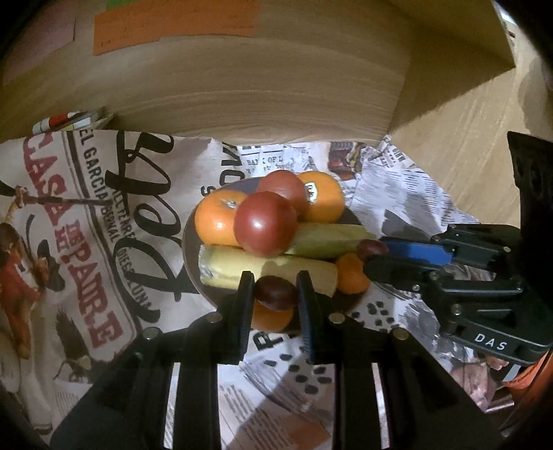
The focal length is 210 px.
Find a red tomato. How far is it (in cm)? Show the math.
Pixel: (265, 222)
Edges: (252, 253), (277, 194)
Size in the image = √((277 - 252)² + (253 - 194)²) = 64 px
True size ≈ 4.4 cm
Distance = focal length × true size / size in the image = 210 × 4.4 / 64 = 14.4 cm
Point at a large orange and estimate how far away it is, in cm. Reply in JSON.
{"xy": [216, 211], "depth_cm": 17.5}
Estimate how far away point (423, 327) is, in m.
0.164
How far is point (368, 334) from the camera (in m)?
0.069
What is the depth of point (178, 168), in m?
0.225
